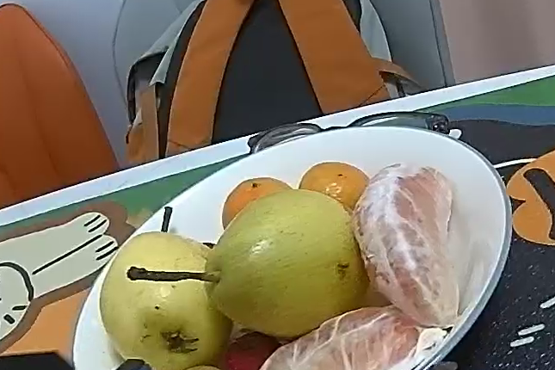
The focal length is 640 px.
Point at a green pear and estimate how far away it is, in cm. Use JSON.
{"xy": [292, 263], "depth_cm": 23.4}
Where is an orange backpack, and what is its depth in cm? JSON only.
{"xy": [257, 40], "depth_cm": 71.5}
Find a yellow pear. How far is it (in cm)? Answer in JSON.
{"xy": [163, 306], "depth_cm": 25.2}
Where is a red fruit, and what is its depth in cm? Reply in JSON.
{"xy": [249, 358], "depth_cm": 25.6}
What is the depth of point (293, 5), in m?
0.694
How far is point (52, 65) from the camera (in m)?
1.025
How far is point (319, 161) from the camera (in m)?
0.347
